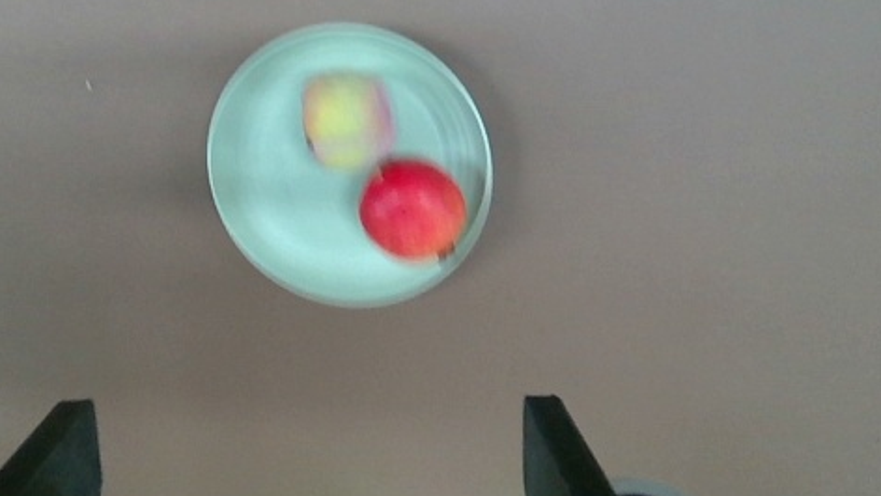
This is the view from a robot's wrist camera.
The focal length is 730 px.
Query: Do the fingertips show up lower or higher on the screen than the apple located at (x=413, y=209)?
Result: lower
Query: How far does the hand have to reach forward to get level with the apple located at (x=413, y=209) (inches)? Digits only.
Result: 13.6
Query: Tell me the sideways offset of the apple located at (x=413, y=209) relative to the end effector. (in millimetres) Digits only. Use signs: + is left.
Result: -52
